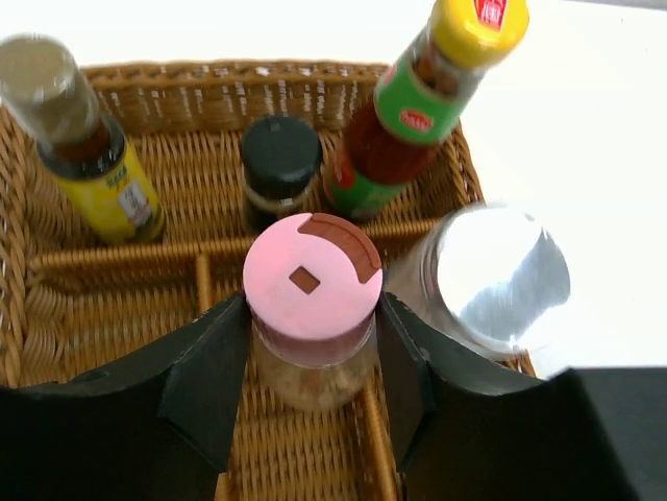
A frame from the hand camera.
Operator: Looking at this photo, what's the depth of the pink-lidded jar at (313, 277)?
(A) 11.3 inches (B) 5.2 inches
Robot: B
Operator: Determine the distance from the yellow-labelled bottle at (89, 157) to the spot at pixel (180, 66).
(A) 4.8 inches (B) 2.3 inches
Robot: A
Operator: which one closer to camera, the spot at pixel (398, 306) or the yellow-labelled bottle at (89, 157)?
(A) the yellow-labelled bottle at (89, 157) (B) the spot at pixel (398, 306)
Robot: B
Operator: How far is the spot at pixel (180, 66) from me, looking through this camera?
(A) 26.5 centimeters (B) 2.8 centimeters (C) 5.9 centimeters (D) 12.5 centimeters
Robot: A
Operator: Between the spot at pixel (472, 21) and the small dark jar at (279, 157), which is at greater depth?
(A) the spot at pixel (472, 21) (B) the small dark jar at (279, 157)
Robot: B
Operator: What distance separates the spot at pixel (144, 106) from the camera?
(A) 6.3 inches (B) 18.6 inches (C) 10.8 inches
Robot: C
